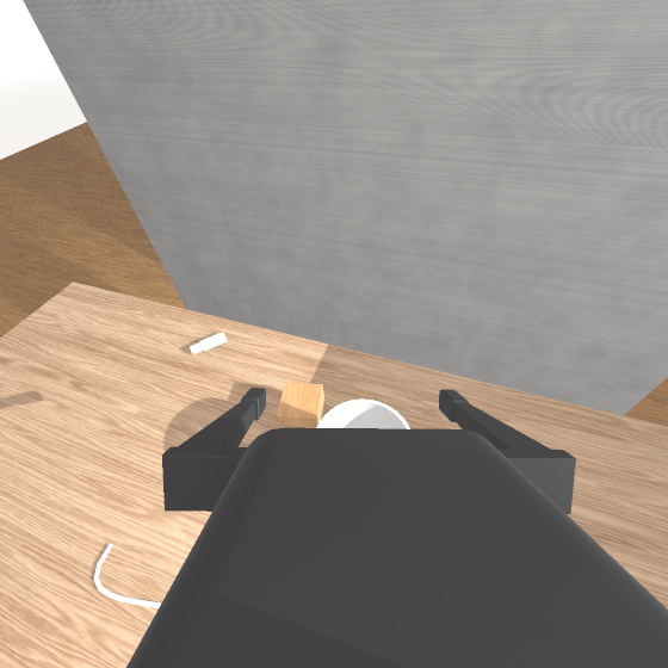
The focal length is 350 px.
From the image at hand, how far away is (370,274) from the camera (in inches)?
24.61

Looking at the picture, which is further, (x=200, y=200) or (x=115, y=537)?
(x=200, y=200)

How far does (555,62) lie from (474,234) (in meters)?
0.202

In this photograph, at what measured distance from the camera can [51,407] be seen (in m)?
0.448

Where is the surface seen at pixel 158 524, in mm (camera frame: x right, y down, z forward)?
(-176, 190, 347)

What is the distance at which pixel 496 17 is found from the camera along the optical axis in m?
0.337

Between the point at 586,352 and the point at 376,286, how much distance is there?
1.213 feet

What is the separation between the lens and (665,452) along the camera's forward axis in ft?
1.187

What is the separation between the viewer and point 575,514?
0.329 meters

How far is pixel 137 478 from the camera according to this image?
0.378 m

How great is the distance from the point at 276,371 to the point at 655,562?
0.418 meters

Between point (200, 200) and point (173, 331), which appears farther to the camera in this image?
point (200, 200)

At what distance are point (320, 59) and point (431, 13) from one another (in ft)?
0.427

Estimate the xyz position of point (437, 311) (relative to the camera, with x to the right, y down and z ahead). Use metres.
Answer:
(0.188, -0.040, 0.633)

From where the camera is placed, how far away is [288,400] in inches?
15.04

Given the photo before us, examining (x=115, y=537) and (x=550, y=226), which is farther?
(x=550, y=226)

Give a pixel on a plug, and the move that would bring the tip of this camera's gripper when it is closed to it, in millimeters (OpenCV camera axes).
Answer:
[209,342], offset (-184, -18, 325)

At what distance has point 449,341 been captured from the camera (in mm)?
677

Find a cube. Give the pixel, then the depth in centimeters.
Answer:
(301, 406), 37.6 centimeters
